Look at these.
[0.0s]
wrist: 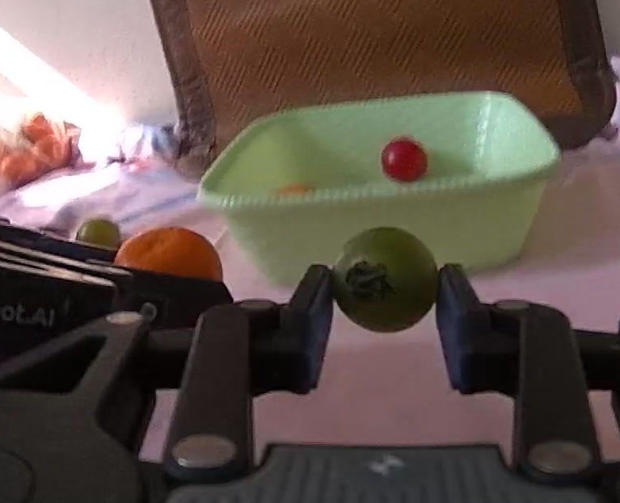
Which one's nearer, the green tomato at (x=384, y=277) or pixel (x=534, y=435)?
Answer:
pixel (x=534, y=435)
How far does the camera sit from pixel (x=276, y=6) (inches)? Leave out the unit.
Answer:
19.3
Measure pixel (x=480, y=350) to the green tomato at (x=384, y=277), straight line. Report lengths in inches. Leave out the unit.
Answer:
1.5
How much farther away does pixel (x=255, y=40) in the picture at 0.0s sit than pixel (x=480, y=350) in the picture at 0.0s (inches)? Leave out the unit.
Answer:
16.3
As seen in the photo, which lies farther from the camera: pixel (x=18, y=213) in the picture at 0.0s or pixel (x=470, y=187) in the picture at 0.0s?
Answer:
pixel (x=18, y=213) in the picture at 0.0s
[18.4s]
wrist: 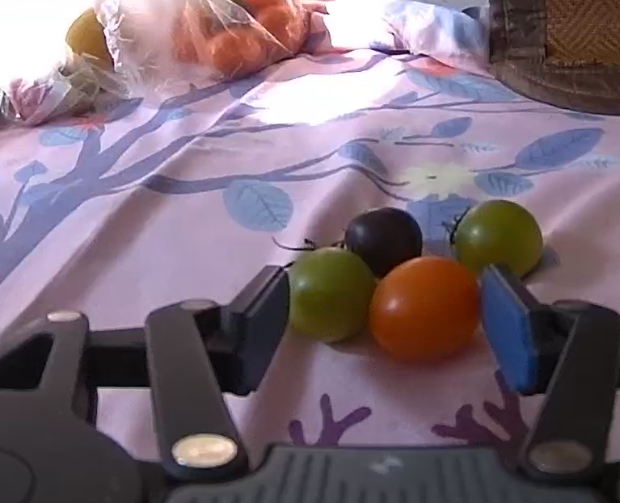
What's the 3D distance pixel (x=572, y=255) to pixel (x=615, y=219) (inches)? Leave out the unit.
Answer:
1.1
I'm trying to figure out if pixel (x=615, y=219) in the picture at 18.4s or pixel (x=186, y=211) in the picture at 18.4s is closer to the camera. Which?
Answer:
pixel (x=615, y=219) in the picture at 18.4s
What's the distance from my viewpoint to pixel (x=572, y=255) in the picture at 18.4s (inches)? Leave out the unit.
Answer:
7.5
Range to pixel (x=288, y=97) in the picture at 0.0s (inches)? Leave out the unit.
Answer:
20.6
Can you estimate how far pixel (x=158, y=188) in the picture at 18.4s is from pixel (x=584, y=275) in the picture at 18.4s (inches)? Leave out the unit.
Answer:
7.1
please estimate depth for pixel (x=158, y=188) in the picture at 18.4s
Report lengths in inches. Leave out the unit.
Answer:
10.5
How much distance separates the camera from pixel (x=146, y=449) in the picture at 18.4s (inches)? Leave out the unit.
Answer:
6.1
